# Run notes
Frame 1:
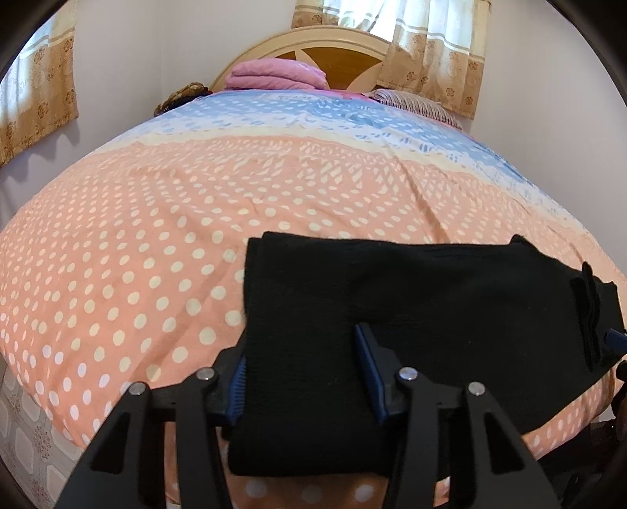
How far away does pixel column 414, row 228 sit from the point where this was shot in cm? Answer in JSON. {"answer_cm": 21.0}
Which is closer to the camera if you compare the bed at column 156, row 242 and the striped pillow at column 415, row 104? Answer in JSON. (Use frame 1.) {"answer": "bed"}
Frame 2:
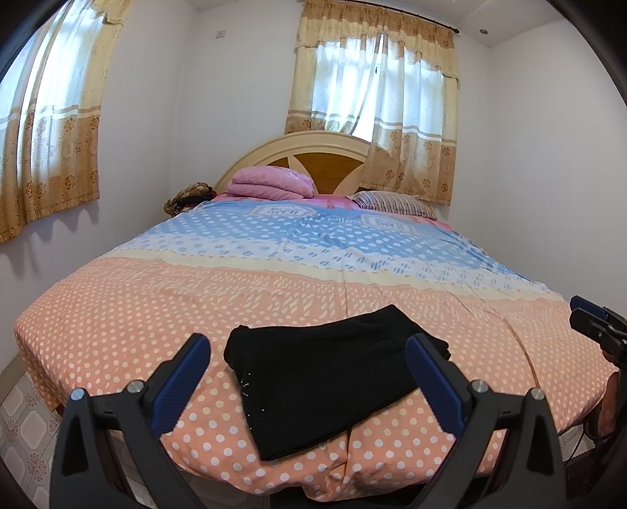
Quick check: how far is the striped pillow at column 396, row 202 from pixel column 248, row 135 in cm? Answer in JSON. {"answer_cm": 133.4}
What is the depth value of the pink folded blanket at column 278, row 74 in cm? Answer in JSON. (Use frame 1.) {"answer_cm": 101.9}
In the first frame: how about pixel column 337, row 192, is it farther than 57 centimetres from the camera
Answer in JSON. {"answer": false}
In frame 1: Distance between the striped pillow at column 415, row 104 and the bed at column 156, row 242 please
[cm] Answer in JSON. {"answer_cm": 161.6}
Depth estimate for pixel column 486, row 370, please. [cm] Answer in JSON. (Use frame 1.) {"answer_cm": 9.8}
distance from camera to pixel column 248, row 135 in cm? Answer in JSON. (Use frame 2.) {"answer_cm": 179.4}
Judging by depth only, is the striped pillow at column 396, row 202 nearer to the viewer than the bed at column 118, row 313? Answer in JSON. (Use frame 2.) {"answer": false}
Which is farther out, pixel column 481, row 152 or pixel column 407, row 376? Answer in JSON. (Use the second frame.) {"answer": "pixel column 481, row 152"}
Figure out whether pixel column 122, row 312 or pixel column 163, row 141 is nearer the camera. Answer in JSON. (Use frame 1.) {"answer": "pixel column 122, row 312"}
